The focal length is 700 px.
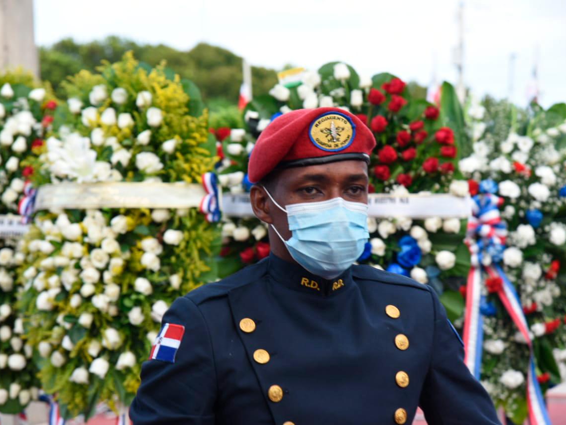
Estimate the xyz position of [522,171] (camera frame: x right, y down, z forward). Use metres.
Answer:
(1.71, -0.29, 4.97)

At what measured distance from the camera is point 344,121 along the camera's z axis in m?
2.29

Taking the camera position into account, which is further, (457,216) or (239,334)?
(457,216)

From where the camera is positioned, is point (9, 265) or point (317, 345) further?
point (9, 265)

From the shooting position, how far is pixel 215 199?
428cm

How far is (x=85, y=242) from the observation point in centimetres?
417

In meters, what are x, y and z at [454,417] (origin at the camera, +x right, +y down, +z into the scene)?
(0.53, 0.64, 2.17)

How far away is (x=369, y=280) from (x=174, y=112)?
230 cm

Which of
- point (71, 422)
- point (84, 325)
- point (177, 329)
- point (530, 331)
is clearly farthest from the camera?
point (71, 422)

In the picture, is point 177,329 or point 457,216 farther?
point 457,216

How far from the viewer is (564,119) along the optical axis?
536 centimetres

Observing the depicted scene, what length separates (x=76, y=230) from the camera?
4.11 metres

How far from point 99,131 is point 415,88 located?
36.0m

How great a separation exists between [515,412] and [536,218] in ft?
4.50

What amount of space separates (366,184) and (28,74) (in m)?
4.42

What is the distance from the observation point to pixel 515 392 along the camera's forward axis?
4888 mm

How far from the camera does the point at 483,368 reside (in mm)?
4920

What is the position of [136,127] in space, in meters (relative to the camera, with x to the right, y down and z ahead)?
(-0.91, -0.53, 4.33)

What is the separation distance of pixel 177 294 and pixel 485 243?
2.17 meters

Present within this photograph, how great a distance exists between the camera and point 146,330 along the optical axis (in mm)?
4167

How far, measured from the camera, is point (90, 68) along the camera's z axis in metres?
41.3

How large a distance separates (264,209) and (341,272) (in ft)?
1.11

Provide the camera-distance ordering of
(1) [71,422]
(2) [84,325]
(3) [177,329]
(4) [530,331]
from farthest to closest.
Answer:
1. (1) [71,422]
2. (4) [530,331]
3. (2) [84,325]
4. (3) [177,329]
